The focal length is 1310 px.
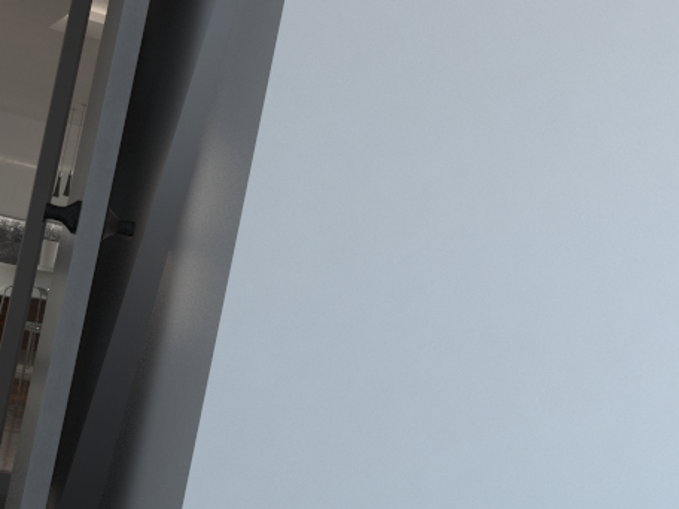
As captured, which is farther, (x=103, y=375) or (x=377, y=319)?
(x=103, y=375)

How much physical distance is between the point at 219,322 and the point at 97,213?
624 mm

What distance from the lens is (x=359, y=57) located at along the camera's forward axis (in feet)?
5.68

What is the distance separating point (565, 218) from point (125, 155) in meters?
1.40

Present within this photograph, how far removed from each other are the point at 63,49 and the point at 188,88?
3123mm

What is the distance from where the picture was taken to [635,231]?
6.01 ft

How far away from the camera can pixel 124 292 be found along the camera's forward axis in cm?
254

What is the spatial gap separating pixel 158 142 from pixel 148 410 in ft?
1.76

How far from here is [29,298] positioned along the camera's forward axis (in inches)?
206

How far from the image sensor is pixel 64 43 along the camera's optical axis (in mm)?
5278

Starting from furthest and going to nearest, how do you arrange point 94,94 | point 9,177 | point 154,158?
point 9,177
point 94,94
point 154,158

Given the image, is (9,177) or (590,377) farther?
(9,177)

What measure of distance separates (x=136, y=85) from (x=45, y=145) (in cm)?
233

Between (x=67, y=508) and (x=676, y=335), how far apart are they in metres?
1.51

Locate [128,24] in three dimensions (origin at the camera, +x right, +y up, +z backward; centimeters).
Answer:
(-35, 38, -225)

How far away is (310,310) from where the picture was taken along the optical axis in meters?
1.71

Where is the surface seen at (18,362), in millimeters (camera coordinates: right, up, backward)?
(-1263, -429, -5235)

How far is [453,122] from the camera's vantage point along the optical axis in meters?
1.76

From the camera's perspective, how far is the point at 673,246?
1845mm

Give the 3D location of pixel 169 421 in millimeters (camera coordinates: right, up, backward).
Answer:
(-254, -251, -1968)

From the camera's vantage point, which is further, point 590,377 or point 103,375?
point 103,375

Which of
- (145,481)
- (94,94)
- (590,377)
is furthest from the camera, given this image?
(94,94)

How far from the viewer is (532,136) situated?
179 cm
